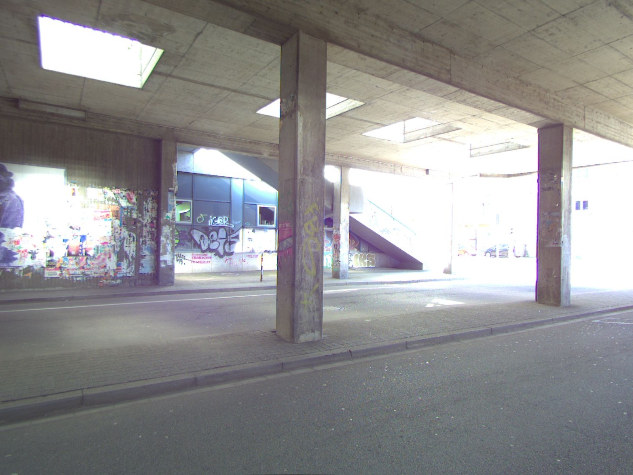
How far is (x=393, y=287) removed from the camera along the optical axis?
41.9ft

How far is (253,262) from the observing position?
58.5 feet

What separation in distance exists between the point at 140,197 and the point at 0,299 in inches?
176

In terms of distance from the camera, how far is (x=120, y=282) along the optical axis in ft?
37.6

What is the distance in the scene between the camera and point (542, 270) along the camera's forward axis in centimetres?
949

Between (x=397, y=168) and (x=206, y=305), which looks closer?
(x=206, y=305)

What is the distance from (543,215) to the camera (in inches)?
373

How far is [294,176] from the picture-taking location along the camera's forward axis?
17.0 feet

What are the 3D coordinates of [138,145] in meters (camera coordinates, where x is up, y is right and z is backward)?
(2.72, -5.50, -11.75)

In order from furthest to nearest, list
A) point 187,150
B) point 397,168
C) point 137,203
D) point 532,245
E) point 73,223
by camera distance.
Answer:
point 397,168, point 187,150, point 137,203, point 73,223, point 532,245

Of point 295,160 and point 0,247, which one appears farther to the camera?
point 0,247

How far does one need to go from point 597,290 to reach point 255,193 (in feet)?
42.6

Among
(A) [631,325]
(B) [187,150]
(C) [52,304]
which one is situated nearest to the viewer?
(A) [631,325]

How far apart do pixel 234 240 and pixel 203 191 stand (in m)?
2.46

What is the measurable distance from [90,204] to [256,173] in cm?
670

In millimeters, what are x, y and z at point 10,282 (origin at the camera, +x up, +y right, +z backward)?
(-1164, -8189, -9941)

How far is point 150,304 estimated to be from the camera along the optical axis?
8.60m

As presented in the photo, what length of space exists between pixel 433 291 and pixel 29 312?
33.6ft

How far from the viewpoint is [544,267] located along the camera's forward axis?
9452mm

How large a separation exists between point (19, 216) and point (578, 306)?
14.0m

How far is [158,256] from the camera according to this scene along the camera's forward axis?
11.9 meters

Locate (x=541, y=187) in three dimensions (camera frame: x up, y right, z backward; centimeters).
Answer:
(115, 529, -956)

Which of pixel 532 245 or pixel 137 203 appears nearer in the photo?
pixel 532 245
